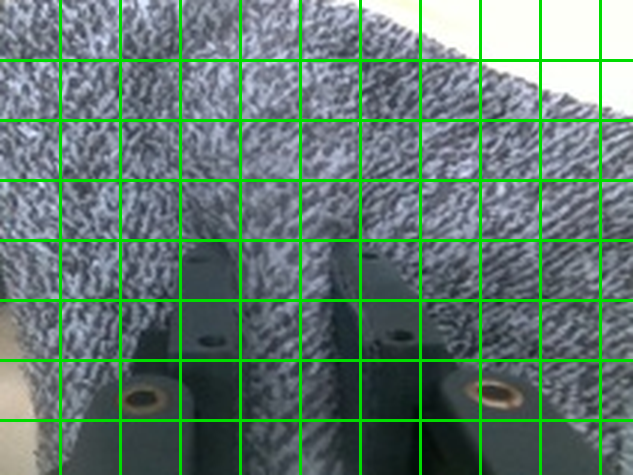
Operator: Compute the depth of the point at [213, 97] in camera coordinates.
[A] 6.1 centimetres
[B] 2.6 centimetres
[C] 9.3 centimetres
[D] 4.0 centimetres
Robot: C
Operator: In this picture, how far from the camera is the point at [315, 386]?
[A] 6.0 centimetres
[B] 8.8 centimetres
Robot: B
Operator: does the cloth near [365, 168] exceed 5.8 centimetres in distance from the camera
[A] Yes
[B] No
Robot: A
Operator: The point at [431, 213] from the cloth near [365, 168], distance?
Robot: 1.2 centimetres
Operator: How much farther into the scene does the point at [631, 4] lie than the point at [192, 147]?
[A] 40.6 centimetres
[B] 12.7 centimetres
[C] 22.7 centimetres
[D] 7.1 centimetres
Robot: B
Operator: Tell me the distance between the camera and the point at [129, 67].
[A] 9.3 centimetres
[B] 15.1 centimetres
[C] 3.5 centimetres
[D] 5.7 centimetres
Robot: A
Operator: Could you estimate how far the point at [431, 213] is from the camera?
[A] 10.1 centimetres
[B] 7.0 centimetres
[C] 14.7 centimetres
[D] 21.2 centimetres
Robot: A
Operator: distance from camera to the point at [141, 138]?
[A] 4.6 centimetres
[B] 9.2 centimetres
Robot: B
